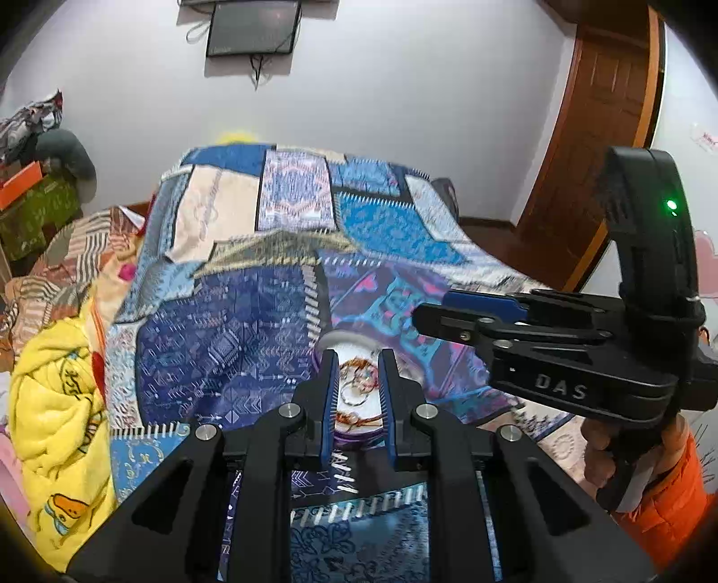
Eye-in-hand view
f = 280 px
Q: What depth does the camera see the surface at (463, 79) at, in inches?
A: Around 47.0 inches.
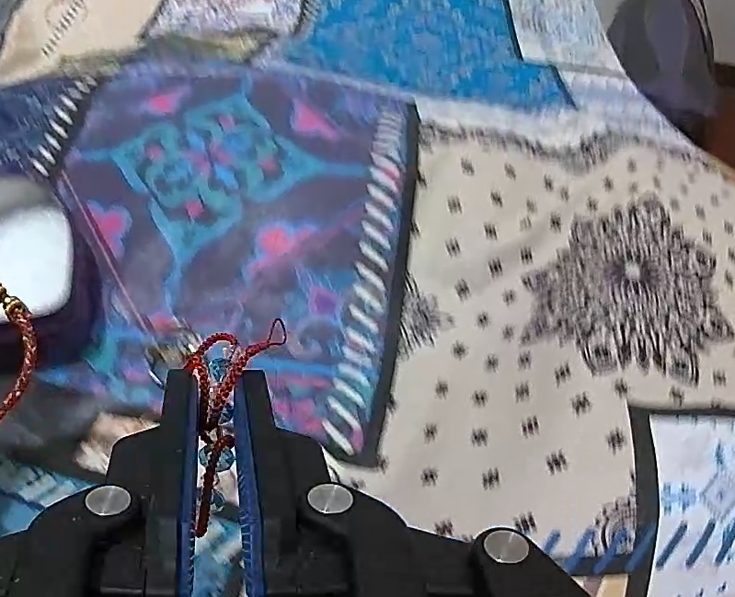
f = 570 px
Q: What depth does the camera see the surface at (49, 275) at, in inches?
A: Around 8.8 inches.
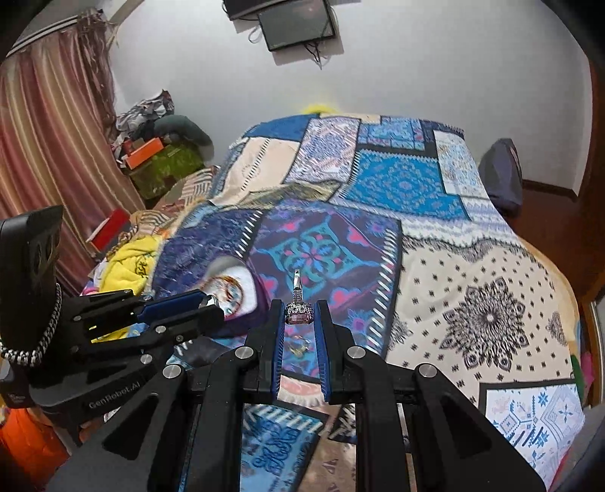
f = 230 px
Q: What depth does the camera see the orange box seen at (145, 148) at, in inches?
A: Around 49.0 inches.
